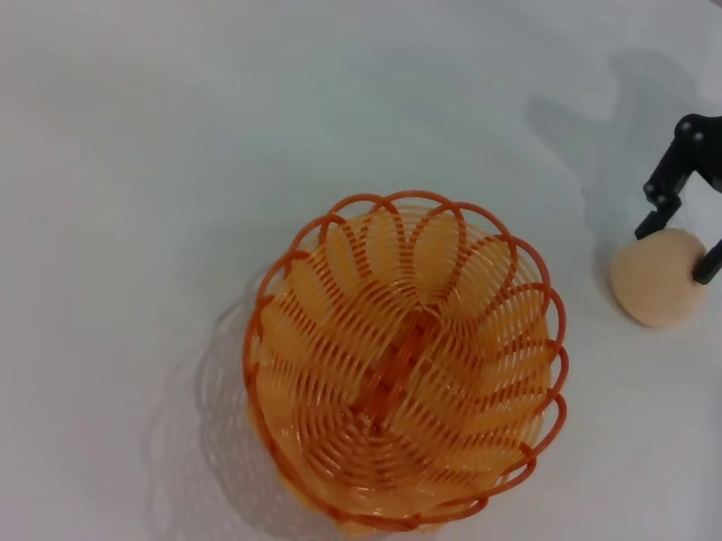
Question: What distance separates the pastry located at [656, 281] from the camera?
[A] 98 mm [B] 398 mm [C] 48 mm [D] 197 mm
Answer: B

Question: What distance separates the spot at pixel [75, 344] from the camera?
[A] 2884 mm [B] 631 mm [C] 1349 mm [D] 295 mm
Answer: D

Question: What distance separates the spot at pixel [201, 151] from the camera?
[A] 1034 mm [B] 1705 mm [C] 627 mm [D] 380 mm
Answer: D

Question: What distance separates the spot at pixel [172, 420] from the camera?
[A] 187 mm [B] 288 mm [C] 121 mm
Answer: B

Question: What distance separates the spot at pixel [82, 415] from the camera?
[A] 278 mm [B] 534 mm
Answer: A

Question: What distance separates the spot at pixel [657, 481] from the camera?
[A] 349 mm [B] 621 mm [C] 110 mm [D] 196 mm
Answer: A

